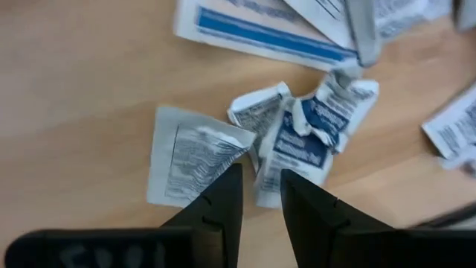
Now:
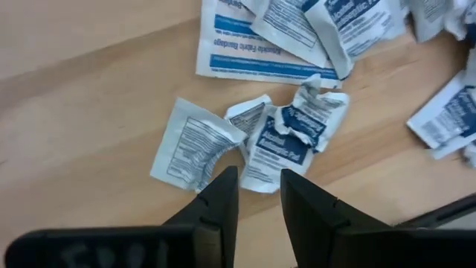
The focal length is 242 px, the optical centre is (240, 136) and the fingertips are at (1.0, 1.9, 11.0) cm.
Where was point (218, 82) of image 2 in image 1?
[207, 51]
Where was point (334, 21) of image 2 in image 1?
out of view
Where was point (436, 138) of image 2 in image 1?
[450, 145]
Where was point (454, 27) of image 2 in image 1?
out of view
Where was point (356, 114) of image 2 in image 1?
[377, 110]
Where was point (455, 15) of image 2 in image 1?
out of view
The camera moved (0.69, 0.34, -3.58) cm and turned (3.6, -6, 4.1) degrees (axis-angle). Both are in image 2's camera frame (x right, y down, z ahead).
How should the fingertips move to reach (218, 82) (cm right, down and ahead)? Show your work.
Match in image 1: (207, 51)
Lens distortion: small
Corrected for the turn = (207, 51) rotated by (-3.6, 6, -4.1) degrees = (228, 70)
Disparity in y = 70 - 82 = -12 px
Pixels from centre = 70 - 136 = -66 px
Depth = (focal length · move down - pixels from centre · move ahead) / disparity = (242 · 0.34 - (-66) · (-3.58)) / (-12) = (82.28 - 236.28) / (-12) = -154 / (-12) = 12.8 cm
Right of the camera = (x - centre x) · depth / focal length = (218 - 240) · 12.8 / 242 = -1.2 cm
Down from the camera = (y - centre y) · depth / focal length = (82 - 136) · 12.8 / 242 = -2.9 cm
From the fingertips = (right, down, depth) - fingertips = (-1.2, -2.9, 12.8) - (1.0, 1.9, 11.0) = (-2.2, -4.8, 1.8) cm
Is that point where the fingertips would close? no
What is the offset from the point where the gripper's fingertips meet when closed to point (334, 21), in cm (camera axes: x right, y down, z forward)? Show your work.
Match in image 1: out of view, so can't triangulate
Depth ≈ 12.6 cm
Right of the camera ≈ 5.0 cm
Down from the camera ≈ -6.1 cm
From the fingertips = (right, down, depth) - fingertips = (5.0, -6.1, 12.6) - (1.0, 1.9, 11.0) = (4.0, -8.0, 1.6) cm
Is that point where the fingertips would close? no
